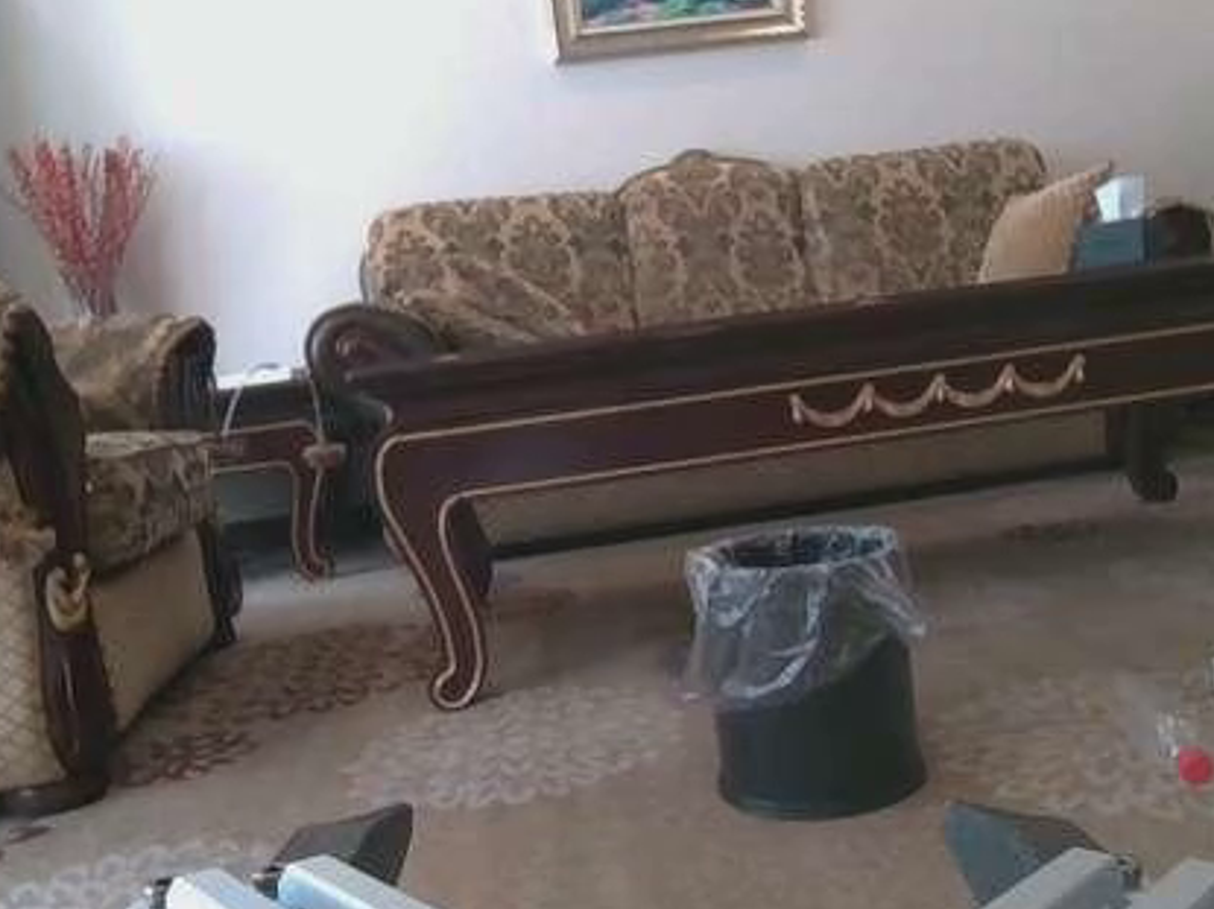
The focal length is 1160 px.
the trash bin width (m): 0.226
